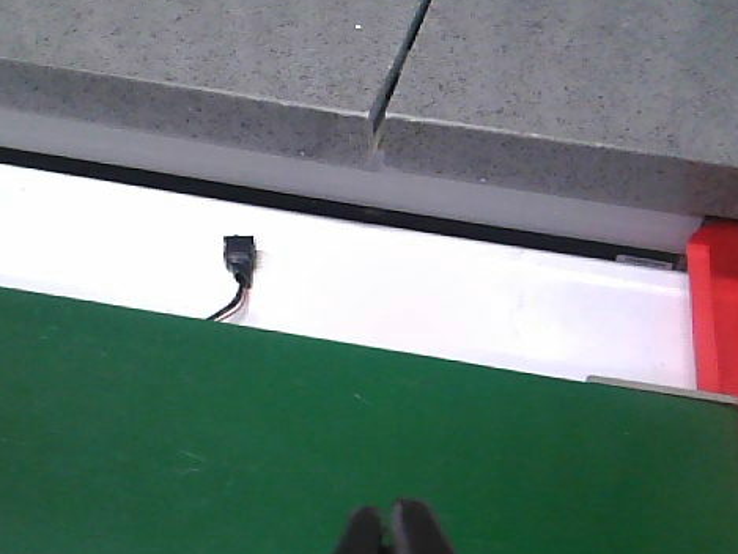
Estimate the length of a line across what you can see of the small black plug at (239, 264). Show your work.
Physical size ≈ 3.4 cm
Endpoints: (239, 236), (239, 284)
Apparent size = 284 - 236 = 48 px
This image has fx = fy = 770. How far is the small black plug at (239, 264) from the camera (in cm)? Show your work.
Depth = focal length * physical size / apparent size = 770 * 3.4 / 48 = 54.5 cm
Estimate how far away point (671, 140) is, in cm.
47.6
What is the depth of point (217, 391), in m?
0.376
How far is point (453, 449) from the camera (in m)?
0.357
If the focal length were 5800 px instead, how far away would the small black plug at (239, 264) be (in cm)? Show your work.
Depth = focal length * physical size / apparent size = 5800 * 3.4 / 48 = 410.8 cm
